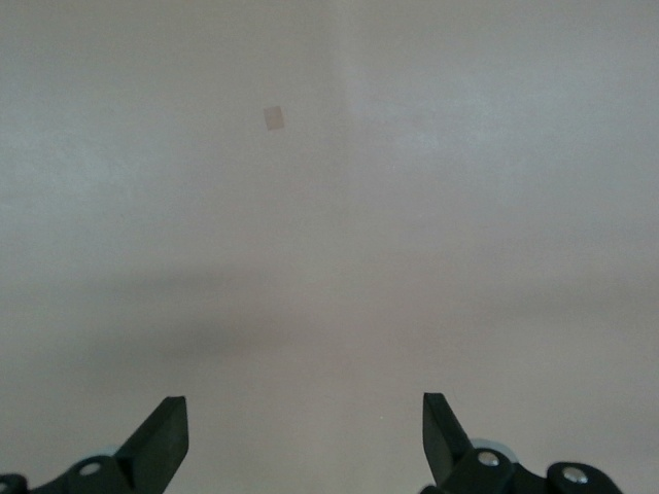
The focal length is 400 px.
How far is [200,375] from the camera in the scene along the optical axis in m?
0.601

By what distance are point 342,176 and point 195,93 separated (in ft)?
0.750

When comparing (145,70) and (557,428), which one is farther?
(557,428)

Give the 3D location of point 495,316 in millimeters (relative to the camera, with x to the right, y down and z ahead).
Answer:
(245, 98, 599)

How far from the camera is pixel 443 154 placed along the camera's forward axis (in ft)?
1.831

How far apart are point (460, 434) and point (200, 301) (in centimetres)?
52.1

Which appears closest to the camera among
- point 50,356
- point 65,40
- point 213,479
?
point 65,40

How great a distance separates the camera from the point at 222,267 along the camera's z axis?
576 millimetres

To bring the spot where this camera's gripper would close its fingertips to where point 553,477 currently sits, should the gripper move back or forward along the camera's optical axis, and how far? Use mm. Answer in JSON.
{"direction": "back", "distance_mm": 68}

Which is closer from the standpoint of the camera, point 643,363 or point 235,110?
point 235,110

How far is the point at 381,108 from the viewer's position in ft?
1.791

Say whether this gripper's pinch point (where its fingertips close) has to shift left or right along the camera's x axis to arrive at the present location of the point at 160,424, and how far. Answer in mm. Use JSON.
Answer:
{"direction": "left", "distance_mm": 46}

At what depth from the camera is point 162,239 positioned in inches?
22.34

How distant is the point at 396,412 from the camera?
24.40 inches

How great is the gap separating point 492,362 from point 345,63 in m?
0.488

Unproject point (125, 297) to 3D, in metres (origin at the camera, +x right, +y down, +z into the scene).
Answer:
(-0.303, 0.068, 0.579)

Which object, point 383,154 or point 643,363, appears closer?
point 383,154

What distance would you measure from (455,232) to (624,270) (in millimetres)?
266

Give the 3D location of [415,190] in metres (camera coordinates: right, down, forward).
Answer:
(0.117, -0.086, 0.565)

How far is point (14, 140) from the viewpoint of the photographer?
0.540 meters

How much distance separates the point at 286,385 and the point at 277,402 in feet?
0.106

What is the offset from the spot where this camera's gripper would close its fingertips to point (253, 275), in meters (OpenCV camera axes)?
(-0.104, -0.028, 0.415)

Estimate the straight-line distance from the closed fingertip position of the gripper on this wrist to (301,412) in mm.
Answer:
490

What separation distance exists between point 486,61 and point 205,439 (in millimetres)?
692

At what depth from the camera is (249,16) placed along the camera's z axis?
523 mm

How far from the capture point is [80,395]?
0.601 metres

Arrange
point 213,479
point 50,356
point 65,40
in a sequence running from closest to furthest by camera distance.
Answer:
1. point 65,40
2. point 50,356
3. point 213,479
